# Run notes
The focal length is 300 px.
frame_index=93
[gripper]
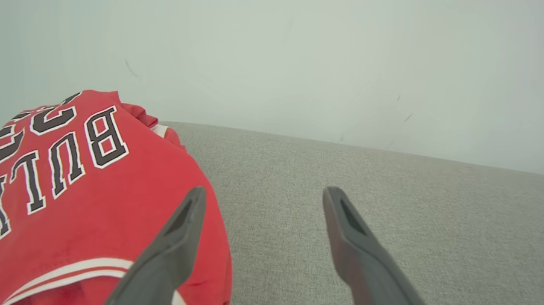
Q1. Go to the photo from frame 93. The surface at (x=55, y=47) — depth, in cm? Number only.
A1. 57.5

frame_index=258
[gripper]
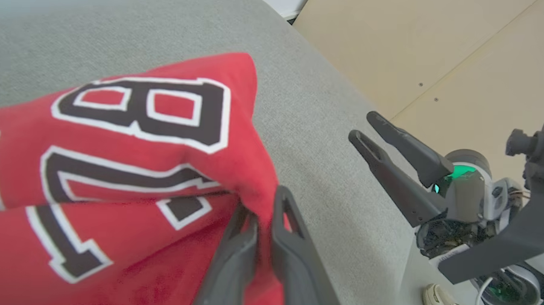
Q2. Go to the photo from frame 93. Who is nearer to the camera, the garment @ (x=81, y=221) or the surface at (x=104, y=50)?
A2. garment @ (x=81, y=221)

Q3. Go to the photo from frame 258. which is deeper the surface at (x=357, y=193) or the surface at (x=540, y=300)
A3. surface at (x=357, y=193)

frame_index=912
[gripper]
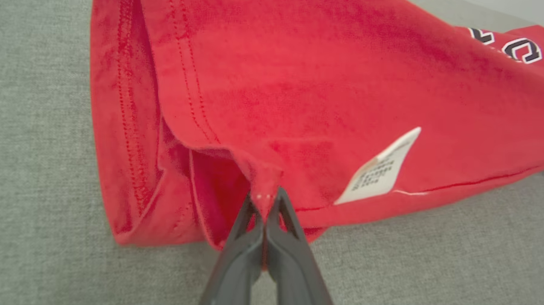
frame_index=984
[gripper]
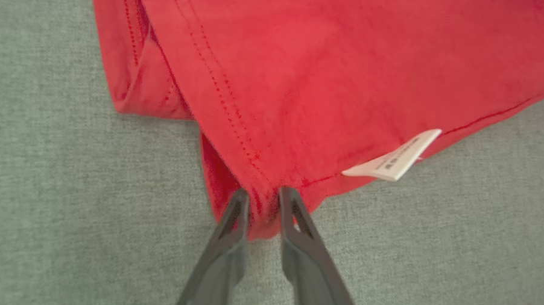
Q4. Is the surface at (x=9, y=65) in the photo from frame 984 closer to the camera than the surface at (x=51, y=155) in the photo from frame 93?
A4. Yes

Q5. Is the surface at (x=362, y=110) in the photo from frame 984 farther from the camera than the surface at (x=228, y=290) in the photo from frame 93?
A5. No

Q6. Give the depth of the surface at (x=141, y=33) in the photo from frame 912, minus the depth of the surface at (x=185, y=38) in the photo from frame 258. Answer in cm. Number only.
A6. -24.5

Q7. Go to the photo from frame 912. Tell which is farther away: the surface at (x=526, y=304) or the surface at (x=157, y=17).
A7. surface at (x=526, y=304)

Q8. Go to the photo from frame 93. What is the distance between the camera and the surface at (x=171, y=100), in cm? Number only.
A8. 61.3

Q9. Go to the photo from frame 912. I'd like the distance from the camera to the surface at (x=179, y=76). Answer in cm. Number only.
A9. 12.8

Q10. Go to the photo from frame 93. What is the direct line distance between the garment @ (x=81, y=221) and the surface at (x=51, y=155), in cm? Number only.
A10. 7.7

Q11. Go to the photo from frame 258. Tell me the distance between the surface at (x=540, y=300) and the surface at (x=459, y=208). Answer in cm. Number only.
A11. 7.8

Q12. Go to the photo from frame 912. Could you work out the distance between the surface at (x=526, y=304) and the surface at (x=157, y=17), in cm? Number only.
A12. 23.6

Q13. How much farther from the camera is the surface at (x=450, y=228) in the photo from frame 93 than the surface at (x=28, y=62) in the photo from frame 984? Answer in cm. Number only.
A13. 18.2

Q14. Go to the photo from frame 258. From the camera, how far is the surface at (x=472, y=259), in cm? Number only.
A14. 19.2

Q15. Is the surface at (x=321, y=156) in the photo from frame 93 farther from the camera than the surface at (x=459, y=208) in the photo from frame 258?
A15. Yes

